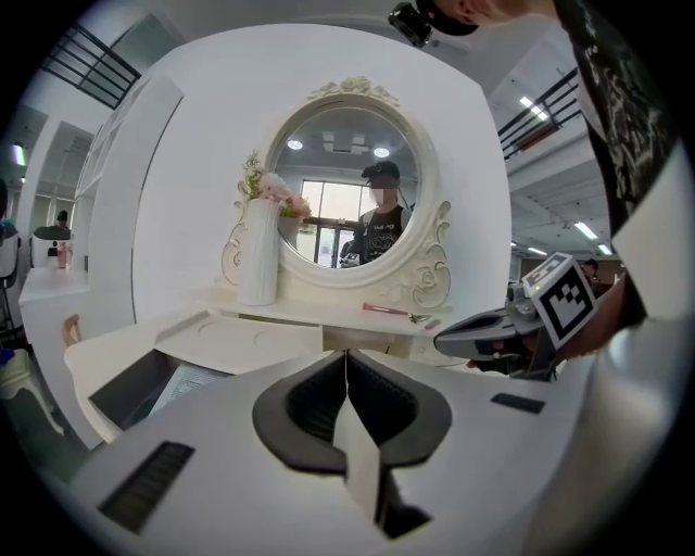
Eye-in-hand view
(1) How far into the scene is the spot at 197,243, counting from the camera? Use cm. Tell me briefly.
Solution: Its depth is about 42.5 centimetres.
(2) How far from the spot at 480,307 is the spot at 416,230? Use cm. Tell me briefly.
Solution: It's about 34.8 centimetres.
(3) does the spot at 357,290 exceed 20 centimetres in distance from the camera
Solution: yes
